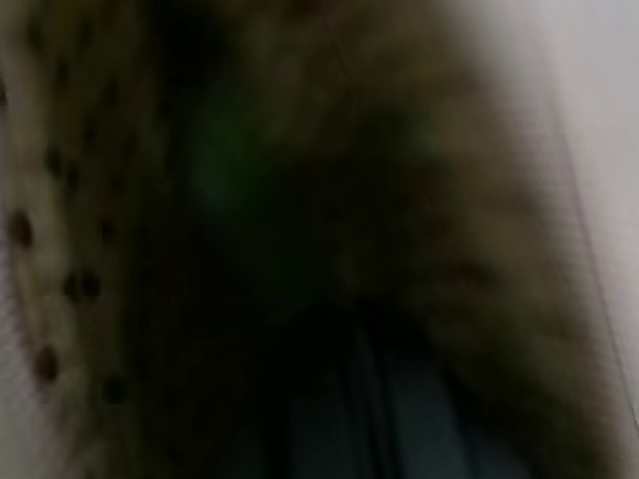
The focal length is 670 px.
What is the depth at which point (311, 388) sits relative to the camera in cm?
6.9

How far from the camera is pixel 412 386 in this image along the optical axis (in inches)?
2.68

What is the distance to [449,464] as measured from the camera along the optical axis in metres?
0.061

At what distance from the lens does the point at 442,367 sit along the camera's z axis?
0.235 ft

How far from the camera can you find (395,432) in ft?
0.209

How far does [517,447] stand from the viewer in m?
0.064

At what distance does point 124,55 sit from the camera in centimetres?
12.0

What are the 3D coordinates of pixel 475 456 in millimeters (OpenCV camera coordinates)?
(15, 20, 62)

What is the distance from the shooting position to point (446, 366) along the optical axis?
0.242ft

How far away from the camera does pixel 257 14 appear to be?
0.363 ft
